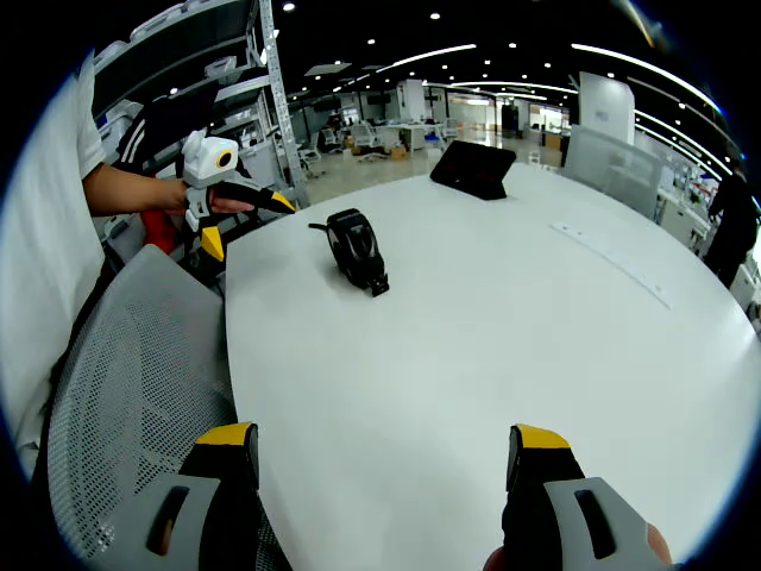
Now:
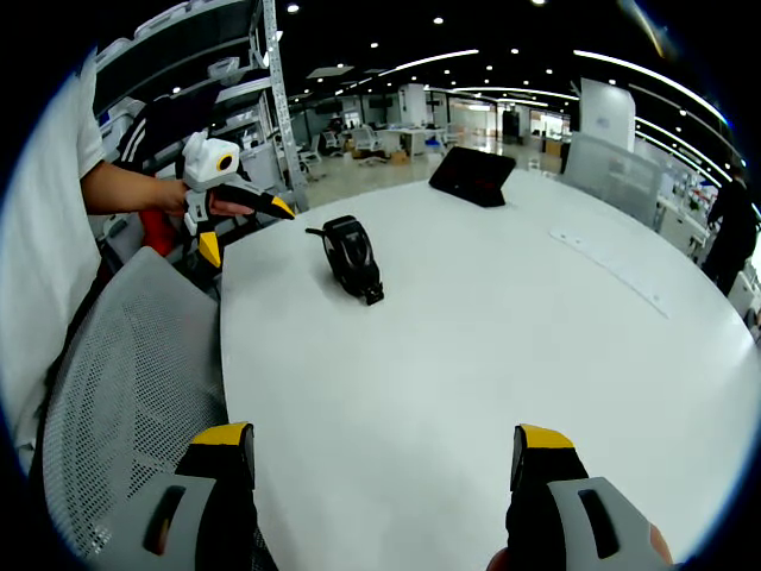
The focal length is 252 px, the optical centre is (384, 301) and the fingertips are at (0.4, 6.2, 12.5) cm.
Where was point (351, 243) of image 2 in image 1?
[356, 235]
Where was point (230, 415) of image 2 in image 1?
[237, 410]
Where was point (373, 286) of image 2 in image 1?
[379, 277]
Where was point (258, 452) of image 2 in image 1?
[262, 453]
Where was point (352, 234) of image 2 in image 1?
[357, 227]
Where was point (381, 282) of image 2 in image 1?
[386, 274]
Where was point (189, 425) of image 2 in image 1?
[196, 420]
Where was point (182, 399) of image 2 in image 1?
[187, 395]
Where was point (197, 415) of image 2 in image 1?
[203, 411]
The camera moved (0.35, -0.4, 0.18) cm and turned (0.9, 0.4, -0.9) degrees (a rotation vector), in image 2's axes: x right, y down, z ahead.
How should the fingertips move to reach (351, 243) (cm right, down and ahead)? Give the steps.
In image 1: (356, 235)
Lens distortion: small
With the camera's turn undone = (356, 235) rotated by (-0.9, -0.4, 0.9) degrees = (355, 239)
Disparity in x = 355 - 351 = 4 px, too small to triangulate
Estimated depth ≈ 27.5 cm
Right of the camera ≈ -3.7 cm
Down from the camera ≈ -6.6 cm
Offset = (right, down, depth) - fingertips = (-3.7, -6.6, 27.5) - (0.4, 6.2, 12.5) = (-4.1, -12.8, 15.0) cm
Between the fingers? no
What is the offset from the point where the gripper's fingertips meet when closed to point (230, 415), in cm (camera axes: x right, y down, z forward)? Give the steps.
In image 1: (237, 410)
Lens distortion: too large to triangulate
Estimated depth ≈ 19.0 cm
Right of the camera ≈ -14.8 cm
Down from the camera ≈ 10.9 cm
Offset = (right, down, depth) - fingertips = (-14.8, 10.9, 19.0) - (0.4, 6.2, 12.5) = (-15.2, 4.7, 6.5) cm
Between the fingers? no
